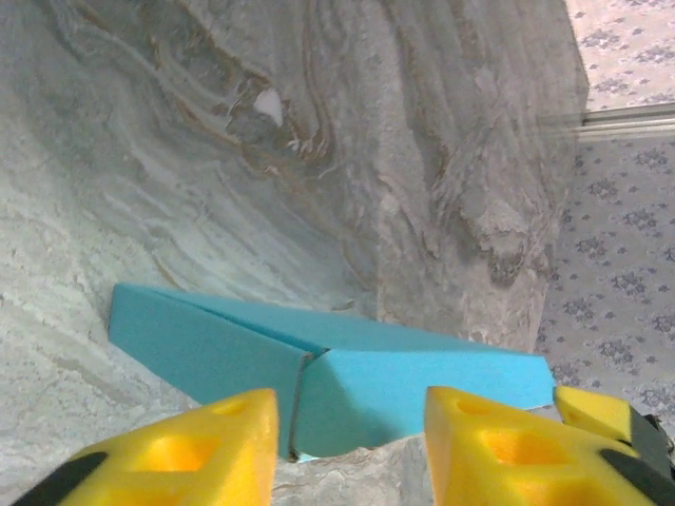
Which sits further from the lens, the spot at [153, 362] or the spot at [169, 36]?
the spot at [169, 36]
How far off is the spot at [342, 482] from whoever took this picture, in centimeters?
roughly 33.0 cm
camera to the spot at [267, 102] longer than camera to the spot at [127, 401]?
yep
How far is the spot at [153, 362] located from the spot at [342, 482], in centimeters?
roughly 23.4 cm
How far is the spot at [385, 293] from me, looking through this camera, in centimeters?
roughly 34.5 cm
